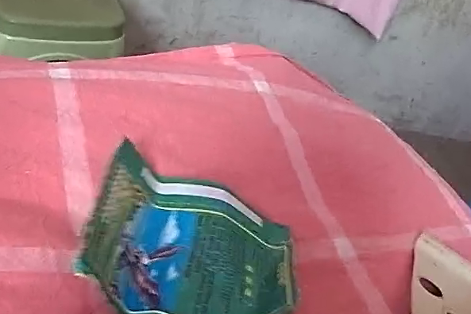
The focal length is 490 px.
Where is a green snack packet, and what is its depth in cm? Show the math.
Position in the image: (193, 268)
Opposite edges: (91, 212), (292, 312)
Size in pixels = sqrt((292 - 91)^2 + (312 - 212)^2) = 225 px
Physical size: about 6.9 cm
Distance = focal length * physical size / size in pixels = 490 * 6.9 / 225 = 15.0 cm
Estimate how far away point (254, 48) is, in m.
0.280
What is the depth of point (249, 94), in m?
0.234
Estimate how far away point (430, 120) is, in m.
1.443
